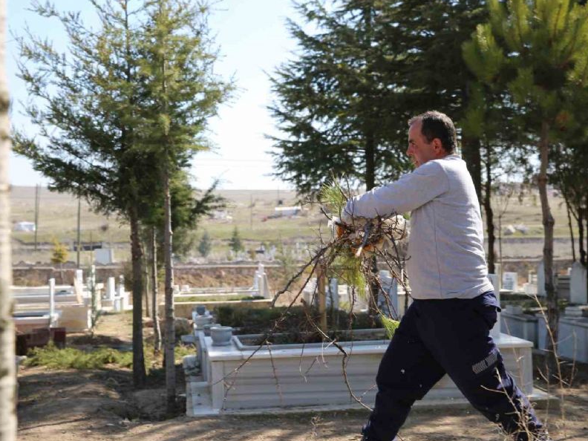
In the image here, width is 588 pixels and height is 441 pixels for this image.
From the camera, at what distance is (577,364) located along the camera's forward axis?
1138cm

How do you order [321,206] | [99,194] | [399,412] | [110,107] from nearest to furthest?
[399,412]
[321,206]
[110,107]
[99,194]

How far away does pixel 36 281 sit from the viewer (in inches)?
1670

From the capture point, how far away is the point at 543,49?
9.79 metres

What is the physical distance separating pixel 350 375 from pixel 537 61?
4.95m

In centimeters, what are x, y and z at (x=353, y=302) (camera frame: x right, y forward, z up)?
(37, 464, -50)

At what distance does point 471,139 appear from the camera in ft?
46.2

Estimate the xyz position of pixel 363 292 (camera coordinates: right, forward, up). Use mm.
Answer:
(463, 5039, -478)

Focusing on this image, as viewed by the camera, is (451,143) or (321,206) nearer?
(451,143)

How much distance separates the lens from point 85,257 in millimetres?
56328

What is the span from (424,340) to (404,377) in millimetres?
253

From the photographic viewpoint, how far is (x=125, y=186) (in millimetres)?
10965

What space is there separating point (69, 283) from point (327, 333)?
33510 millimetres

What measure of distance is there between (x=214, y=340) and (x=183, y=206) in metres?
5.91

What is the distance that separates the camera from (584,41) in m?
9.60

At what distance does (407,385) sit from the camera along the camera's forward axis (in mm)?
4044

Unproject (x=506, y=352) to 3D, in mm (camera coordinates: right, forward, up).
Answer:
(2307, 8175, -1430)

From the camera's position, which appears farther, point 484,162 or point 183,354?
point 484,162

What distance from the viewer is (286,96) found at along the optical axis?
18.4 m

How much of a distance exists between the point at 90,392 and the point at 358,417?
3.78 metres

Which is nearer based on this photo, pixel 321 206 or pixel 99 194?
pixel 321 206

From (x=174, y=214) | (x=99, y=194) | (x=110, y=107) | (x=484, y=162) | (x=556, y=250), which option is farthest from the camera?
(x=556, y=250)

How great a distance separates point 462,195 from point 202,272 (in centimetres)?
4084
